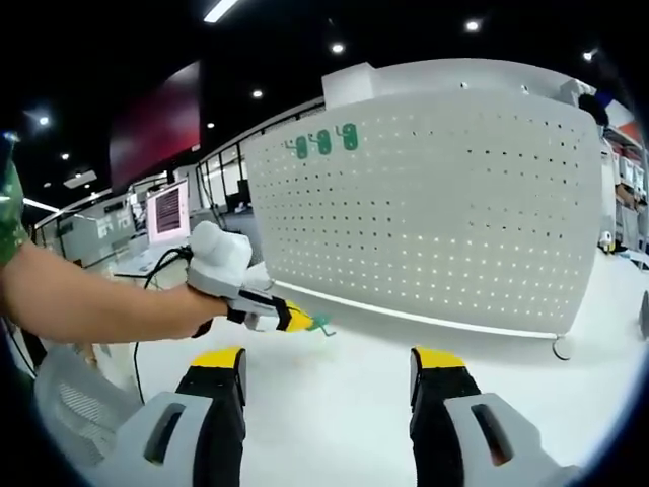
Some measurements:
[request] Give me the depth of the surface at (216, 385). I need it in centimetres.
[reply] Around 6.7 cm.
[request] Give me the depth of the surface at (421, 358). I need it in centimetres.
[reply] Around 9.0 cm.
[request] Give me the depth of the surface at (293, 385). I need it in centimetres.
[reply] Around 25.4 cm.
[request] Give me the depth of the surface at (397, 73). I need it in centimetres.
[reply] Around 195.9 cm.
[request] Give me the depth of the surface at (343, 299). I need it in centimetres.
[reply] Around 44.2 cm.
